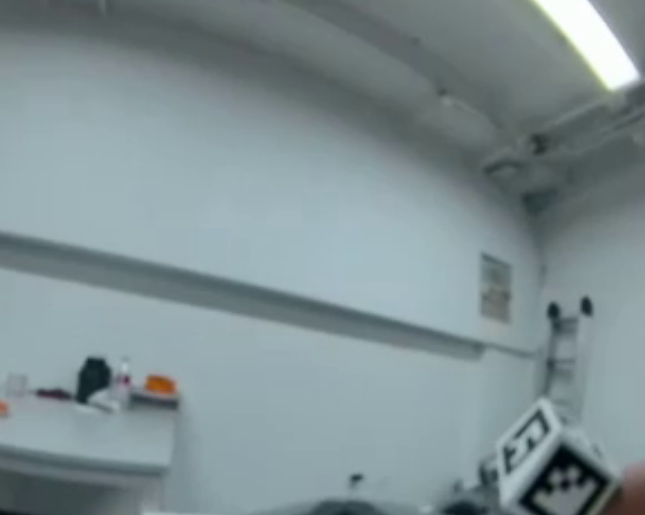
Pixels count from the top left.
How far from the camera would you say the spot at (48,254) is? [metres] 1.51
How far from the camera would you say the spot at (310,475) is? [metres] 1.73
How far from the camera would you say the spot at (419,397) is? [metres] 2.18
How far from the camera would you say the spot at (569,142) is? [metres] 2.41
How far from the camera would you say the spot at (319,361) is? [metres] 1.94
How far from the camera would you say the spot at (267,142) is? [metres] 2.09
